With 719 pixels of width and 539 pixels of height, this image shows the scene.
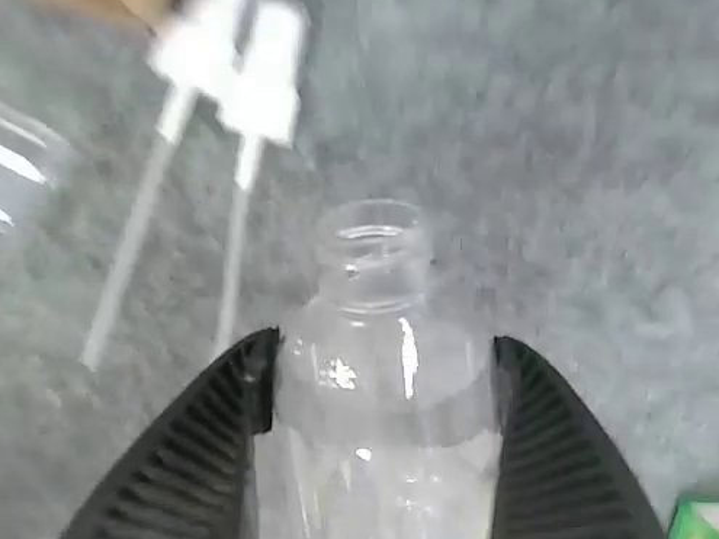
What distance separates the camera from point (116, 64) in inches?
8.49

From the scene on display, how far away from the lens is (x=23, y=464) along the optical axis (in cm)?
24.6

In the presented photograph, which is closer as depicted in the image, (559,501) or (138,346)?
(559,501)

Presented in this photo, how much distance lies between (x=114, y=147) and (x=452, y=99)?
0.382 ft

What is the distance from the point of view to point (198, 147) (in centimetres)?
22.5

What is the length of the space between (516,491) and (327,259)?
15.8cm

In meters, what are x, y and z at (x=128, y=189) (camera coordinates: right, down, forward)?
(-0.077, -0.027, 0.226)

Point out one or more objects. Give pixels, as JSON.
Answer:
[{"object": "clear uncapped bottle", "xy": [374, 481]}]

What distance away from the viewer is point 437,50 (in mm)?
227

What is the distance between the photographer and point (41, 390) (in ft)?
0.787

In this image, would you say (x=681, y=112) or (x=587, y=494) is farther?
(x=681, y=112)

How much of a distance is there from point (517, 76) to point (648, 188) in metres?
0.072

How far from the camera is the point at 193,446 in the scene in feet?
0.335

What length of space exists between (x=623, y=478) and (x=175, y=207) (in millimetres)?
179

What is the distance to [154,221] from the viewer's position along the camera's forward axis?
230 mm

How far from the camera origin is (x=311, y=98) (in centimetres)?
22.6

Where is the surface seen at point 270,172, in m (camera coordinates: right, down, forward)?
(-0.031, -0.034, 0.231)
